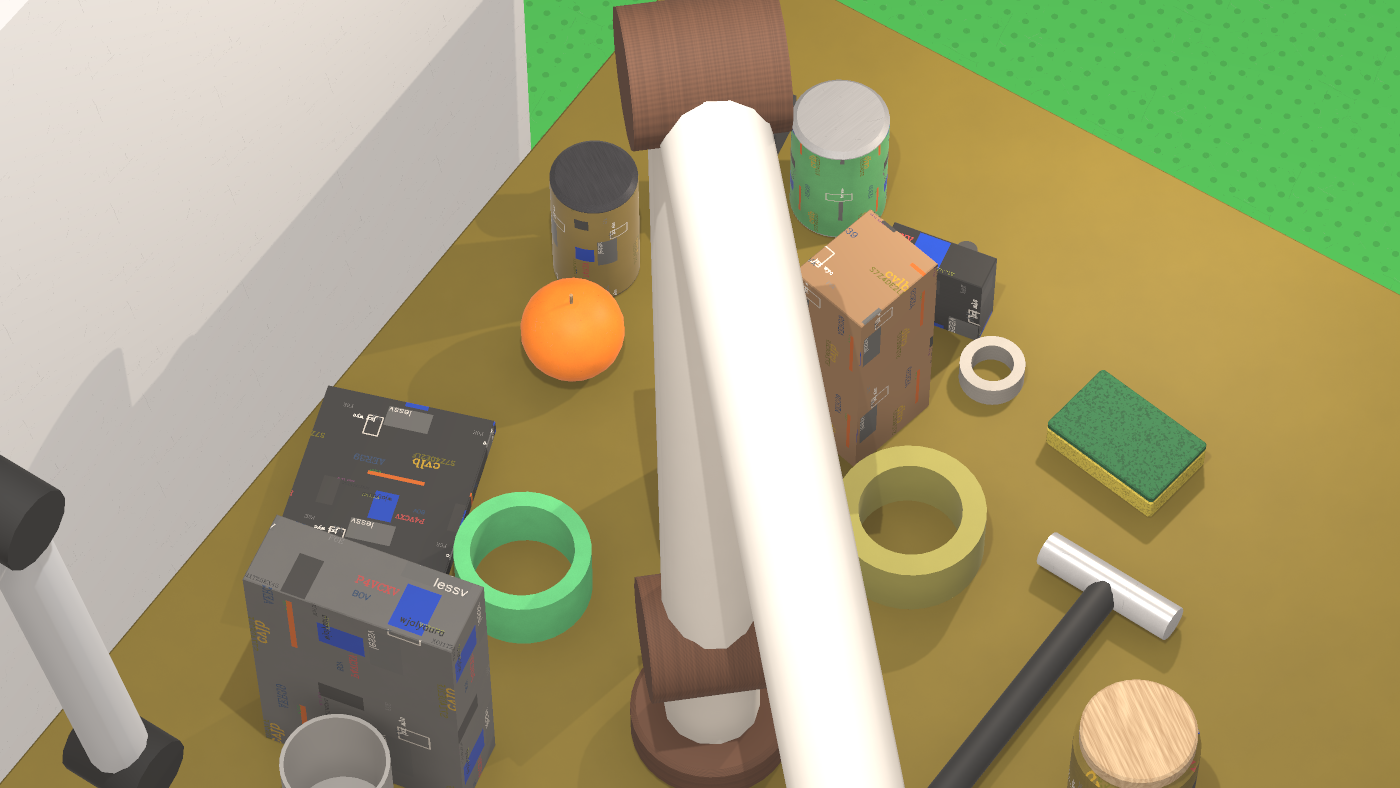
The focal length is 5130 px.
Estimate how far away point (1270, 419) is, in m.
3.826
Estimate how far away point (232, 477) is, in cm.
429.4
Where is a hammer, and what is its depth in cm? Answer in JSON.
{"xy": [1058, 650], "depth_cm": 368.8}
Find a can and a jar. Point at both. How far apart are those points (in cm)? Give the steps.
Can: pixel (838, 155), depth: about 382.6 cm
Jar: pixel (1135, 739), depth: about 354.6 cm
Difference across the image: about 46.1 cm
Depth difference = 382.6 - 354.6 = 28.0 cm
Straight-line distance = sqrt(difference across the image^2 + depth difference^2) = sqrt(46.1^2 + 28.0^2) = 53.9 cm
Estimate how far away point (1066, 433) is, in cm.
378.7
